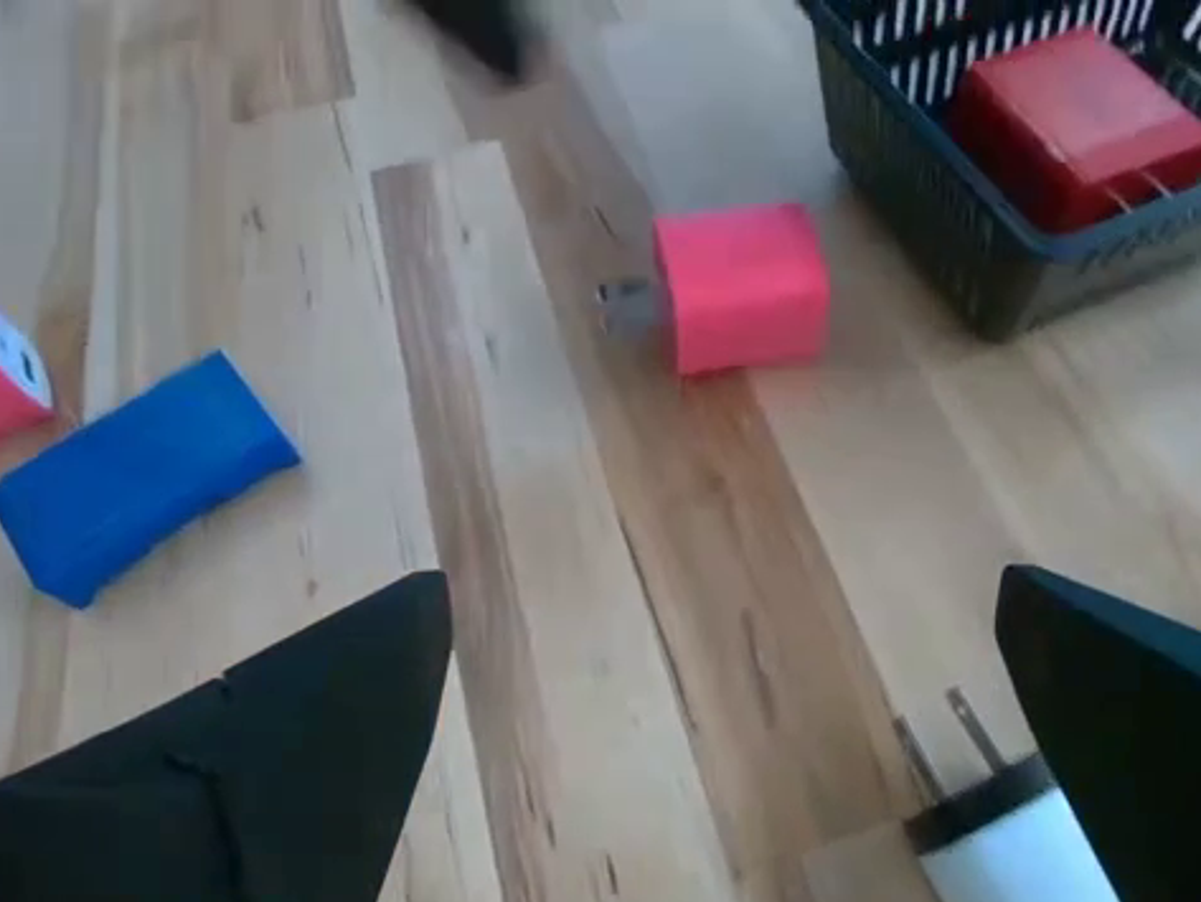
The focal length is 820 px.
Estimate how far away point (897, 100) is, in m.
0.194
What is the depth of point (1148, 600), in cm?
18.6
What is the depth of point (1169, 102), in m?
0.222
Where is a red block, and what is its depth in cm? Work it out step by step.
Pixel: (740, 255)
Opposite edges: (667, 296), (826, 276)
Size in the image = √((826 - 667)² + (296 - 276)²) = 160 px
Real size ≈ 3.8 cm
Depth = focal length × real size / size in the image = 820 × 3.8 / 160 = 19.5 cm
